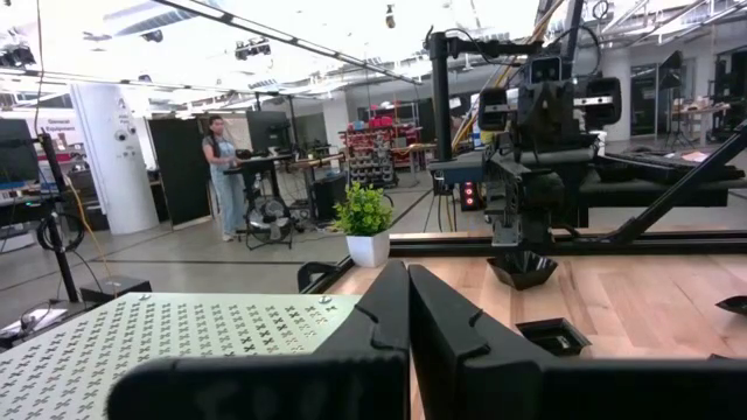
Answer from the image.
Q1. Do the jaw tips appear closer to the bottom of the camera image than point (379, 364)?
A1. No.

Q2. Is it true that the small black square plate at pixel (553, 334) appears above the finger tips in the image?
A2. No.

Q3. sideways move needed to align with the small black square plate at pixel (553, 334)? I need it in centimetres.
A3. The lateral move that lines the hand up with the small black square plate at pixel (553, 334) is 17.8 cm right.

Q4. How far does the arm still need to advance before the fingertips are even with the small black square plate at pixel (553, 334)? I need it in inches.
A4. The forward offset of the small black square plate at pixel (553, 334) from the gripper's fingertips along the gripper's pointing direction is 9.3 in.

